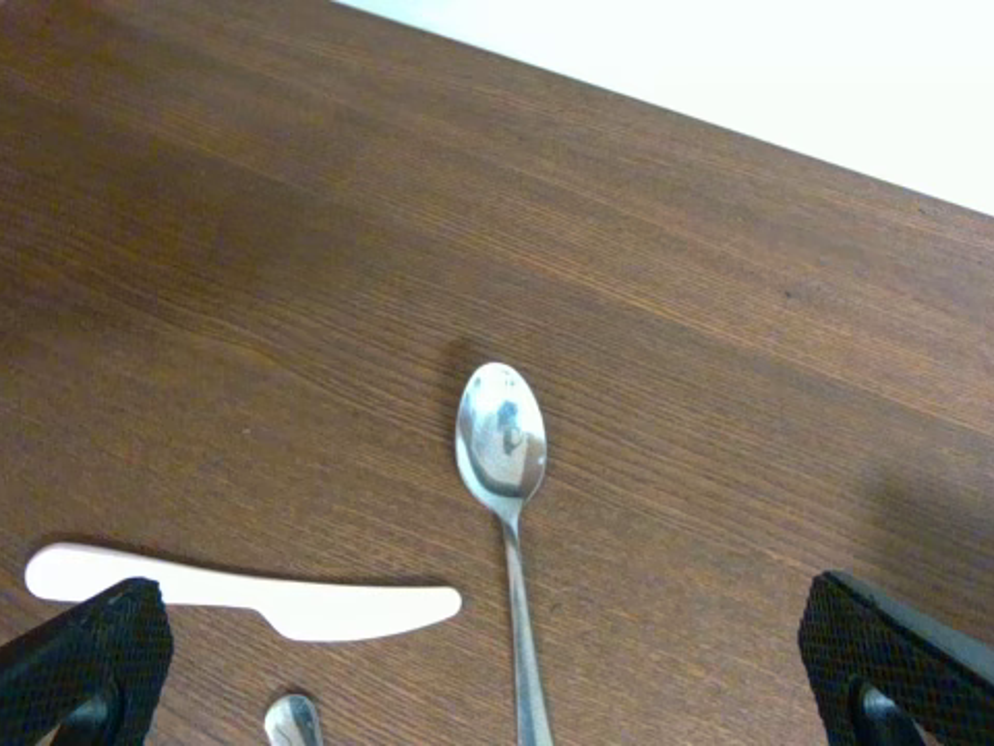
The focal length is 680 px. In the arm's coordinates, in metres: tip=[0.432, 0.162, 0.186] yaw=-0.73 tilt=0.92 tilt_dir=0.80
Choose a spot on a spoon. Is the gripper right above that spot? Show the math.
Spoon: pixel (500, 421)
Spot straight below the gripper: (460, 677)
Gap right in the picture ≈ 0.014 m
Gap up in the picture ≈ 0.103 m
Picture right, in the arm's axes = (cos(yaw), sin(yaw)) = (cos(-0.73), sin(-0.73)) = (0.745, -0.667)
Picture up, in the arm's axes = (-sin(yaw), cos(yaw)) = (0.667, 0.745)
Move = gap right · picture right + gap up · picture up = 0.014 · (0.745, -0.667) + 0.103 · (0.667, 0.745) = (0.079, 0.067) m
Target = tip + move = (0.432, 0.162) + (0.079, 0.067) = (0.511, 0.229) m
Distance to move = √(0.079² + 0.067²) = 0.104 m
Lined up (within 0.02 m)? 0.104 ≥ 0.02, so no
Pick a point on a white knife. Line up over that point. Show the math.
White knife: pixel (319, 612)
Spot straight below the gripper: (460, 677)
Gap right in the picture ≈ -0.058 m
Gap up in the picture ≈ 0.024 m
Picture right, in the arm's axes = (cos(yaw), sin(yaw)) = (cos(-0.73), sin(-0.73)) = (0.745, -0.667)
Picture up, in the arm's axes = (-sin(yaw), cos(yaw)) = (0.667, 0.745)
Move = gap right · picture right + gap up · picture up = -0.058 · (0.745, -0.667) + 0.024 · (0.667, 0.745) = (-0.027, 0.057) m
Target = tip + move = (0.432, 0.162) + (-0.027, 0.057) = (0.405, 0.219) m
Distance to move = √((-0.027)² + 0.057²) = 0.063 m
Lined up before the move (within 0.02 m)? 0.063 ≥ 0.02, so no
